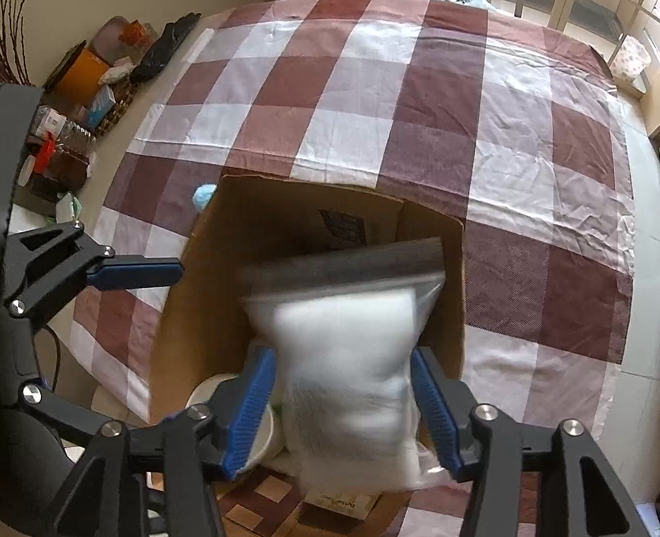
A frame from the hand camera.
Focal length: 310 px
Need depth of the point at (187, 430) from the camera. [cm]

7 cm.

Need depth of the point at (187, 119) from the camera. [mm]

407 mm.

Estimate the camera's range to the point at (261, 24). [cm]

42 cm.

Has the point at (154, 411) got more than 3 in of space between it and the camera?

Yes.

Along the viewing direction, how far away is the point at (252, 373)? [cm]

10 cm.

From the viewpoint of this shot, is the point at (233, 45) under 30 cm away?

No.

